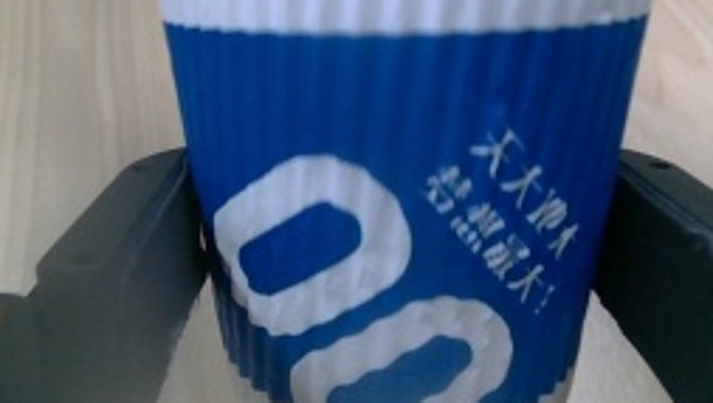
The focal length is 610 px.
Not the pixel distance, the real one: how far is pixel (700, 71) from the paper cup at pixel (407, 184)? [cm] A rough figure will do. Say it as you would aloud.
sixteen centimetres
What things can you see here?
A ribbed cup, two dark gripper fingers, a pale wood-grain surface
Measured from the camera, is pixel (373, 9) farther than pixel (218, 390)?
nope
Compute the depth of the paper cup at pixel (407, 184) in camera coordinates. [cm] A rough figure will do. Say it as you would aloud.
six centimetres
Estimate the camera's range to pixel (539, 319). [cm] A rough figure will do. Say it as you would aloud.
seven centimetres
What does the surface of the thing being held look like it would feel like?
It looks ribbed, with fine vertical ridges running all around it.
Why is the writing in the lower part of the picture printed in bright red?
It isn't red; the writing is white or silvery.
